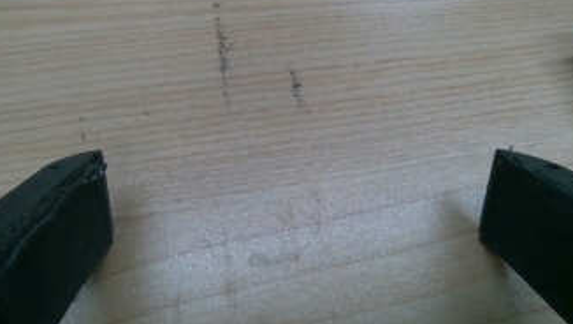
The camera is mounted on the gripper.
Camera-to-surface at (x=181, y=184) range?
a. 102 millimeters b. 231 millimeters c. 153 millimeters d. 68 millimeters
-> a
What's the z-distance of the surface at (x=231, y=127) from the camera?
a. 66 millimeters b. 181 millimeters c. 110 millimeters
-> c
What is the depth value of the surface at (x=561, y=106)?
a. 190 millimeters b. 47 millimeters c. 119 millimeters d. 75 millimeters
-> c
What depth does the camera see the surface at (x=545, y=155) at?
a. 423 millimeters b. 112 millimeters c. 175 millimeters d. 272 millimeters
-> b
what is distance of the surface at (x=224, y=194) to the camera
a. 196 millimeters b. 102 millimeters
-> b
